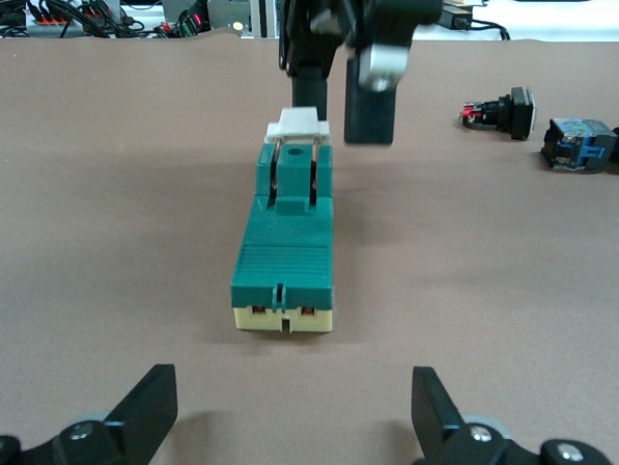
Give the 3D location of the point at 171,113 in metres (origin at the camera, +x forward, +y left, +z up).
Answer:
(0.403, 0.137, 0.118)

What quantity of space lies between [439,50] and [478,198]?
0.446 m

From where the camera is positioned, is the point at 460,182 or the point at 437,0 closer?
the point at 437,0

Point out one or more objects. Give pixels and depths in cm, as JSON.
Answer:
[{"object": "load switch", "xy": [284, 255], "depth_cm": 18.2}]

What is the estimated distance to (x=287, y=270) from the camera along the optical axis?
174mm

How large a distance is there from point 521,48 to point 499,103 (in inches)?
14.52

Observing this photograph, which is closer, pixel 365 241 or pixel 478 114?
pixel 365 241

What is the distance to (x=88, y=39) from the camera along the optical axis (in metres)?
0.672

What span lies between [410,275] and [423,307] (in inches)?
0.93

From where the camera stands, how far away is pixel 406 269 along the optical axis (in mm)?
218

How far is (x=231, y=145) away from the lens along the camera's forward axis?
1.127 ft

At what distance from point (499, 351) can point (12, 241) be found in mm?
270

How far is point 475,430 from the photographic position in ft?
0.341

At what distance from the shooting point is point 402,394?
0.517 feet

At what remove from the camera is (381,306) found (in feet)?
0.643

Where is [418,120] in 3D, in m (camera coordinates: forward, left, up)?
(0.392, -0.107, 0.109)

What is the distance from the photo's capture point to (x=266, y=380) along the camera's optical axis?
16.3 centimetres

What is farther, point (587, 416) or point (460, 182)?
point (460, 182)
